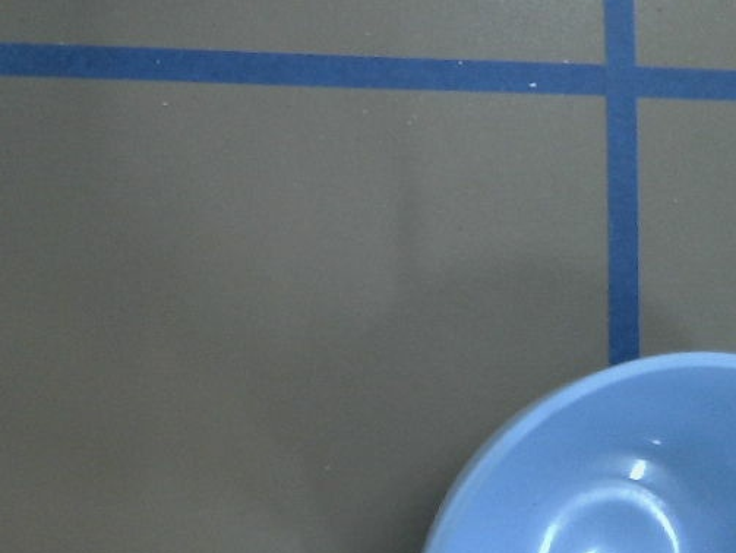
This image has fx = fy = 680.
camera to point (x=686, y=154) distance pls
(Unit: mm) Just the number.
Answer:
214
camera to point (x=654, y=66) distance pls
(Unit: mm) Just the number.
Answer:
214
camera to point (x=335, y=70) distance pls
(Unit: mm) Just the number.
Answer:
207
